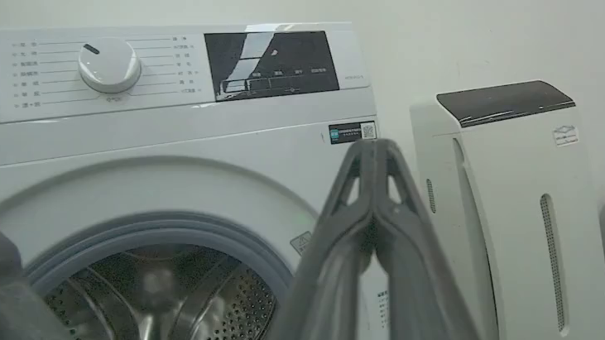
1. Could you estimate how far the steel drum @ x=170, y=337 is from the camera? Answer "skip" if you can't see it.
843 mm from the camera.
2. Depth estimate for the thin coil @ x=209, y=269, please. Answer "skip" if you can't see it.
skip
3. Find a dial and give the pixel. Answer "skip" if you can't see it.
x=109, y=64
